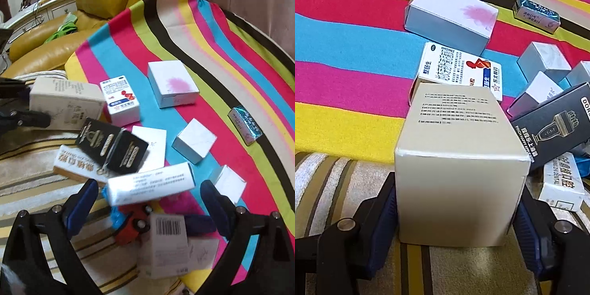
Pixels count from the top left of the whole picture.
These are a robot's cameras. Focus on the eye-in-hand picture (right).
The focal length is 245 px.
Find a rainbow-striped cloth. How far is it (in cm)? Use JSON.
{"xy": [319, 38], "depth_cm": 20.9}
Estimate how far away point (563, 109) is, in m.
0.159
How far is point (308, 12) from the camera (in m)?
0.218
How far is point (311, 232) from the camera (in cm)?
8.4
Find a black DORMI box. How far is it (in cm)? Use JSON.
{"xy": [561, 125], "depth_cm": 15.8}
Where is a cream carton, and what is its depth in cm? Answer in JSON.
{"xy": [462, 168], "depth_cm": 8.4}
